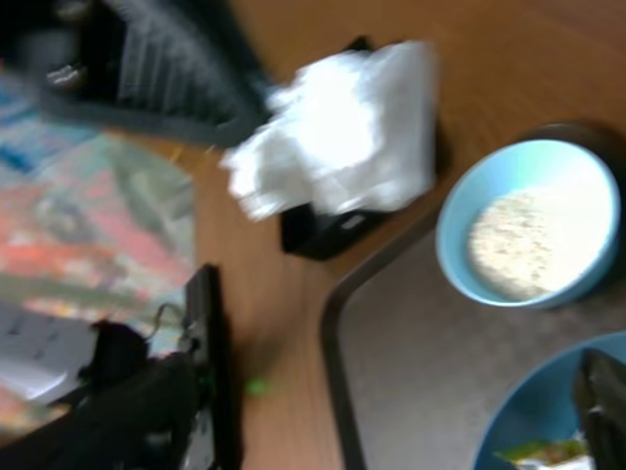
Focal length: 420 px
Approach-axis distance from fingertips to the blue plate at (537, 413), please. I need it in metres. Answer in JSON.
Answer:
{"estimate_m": 0.105}
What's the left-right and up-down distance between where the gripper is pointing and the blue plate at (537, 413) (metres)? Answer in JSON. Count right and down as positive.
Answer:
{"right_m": 0.092, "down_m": 0.123}
